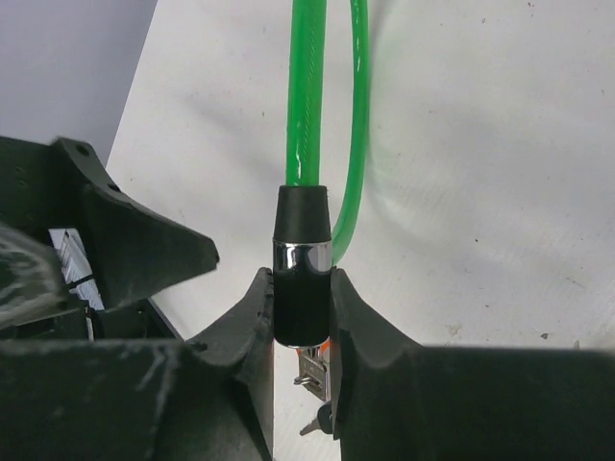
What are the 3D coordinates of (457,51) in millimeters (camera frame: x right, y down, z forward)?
(106, -129, 263)

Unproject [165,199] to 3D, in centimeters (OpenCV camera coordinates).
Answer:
(-18.2, -4.3, 47.3)

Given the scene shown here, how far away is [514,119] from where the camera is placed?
9.39 inches

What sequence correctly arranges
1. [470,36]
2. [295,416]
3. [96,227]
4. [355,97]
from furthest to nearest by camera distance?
[295,416]
[355,97]
[470,36]
[96,227]

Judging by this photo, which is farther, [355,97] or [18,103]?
[18,103]

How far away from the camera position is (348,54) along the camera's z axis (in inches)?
12.55

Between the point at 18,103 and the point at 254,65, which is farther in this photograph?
the point at 18,103

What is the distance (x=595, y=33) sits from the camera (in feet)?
0.708

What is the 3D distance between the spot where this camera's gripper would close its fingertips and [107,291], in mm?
112

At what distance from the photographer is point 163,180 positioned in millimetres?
479

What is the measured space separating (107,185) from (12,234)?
102mm

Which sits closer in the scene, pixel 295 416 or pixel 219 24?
pixel 295 416

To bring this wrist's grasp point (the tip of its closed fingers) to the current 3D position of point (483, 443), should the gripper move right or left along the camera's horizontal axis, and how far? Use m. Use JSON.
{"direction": "right", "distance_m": 0.016}

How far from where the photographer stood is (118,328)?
442 mm

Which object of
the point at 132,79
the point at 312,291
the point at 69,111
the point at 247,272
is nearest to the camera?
the point at 312,291

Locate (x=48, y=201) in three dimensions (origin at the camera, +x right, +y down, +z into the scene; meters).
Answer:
(-0.135, -0.017, 0.192)

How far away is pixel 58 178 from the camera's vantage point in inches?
7.94

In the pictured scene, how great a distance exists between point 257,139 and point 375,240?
169mm

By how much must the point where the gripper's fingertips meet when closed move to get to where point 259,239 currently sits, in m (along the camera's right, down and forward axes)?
(-0.047, -0.011, 0.220)

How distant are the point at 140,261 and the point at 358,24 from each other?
0.827 ft

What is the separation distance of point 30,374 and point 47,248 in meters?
0.087

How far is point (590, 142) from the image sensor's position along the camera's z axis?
214mm

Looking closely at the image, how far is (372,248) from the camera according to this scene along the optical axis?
295 millimetres

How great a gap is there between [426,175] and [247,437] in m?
0.235

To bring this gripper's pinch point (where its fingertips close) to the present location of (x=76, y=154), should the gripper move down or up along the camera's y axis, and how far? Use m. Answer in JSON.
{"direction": "up", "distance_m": 0.061}

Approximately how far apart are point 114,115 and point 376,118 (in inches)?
20.71

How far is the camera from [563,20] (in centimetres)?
22.6
